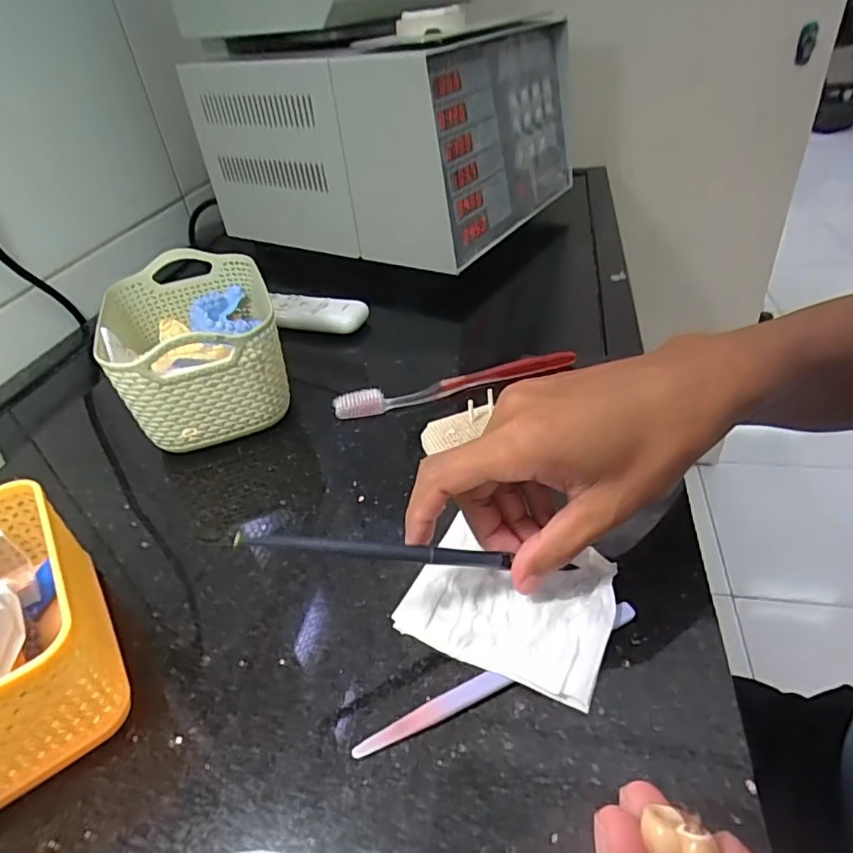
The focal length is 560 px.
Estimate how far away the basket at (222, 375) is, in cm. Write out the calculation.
Edges: (185, 247), (185, 452)
Real span parallel to the image plane: about 16.0 cm
Apparent span = 452 - 247 = 205 px
Distance = focal length * real span / apparent span = 560 * 16.0 / 205 = 43.7 cm
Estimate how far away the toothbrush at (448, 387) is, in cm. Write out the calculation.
Edges: (334, 409), (575, 361)
Real span parallel to the image plane: about 18.7 cm
Apparent span = sqrt((575 - 334)^2 + (409 - 361)^2) = 246 px
Distance = focal length * real span / apparent span = 560 * 18.7 / 246 = 42.6 cm
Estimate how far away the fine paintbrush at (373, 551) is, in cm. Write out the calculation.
Edges: (233, 540), (513, 562)
Real span parallel to the image plane: about 12.7 cm
Apparent span = sqrt((513 - 233)^2 + (562 - 540)^2) = 281 px
Distance = focal length * real span / apparent span = 560 * 12.7 / 281 = 25.3 cm
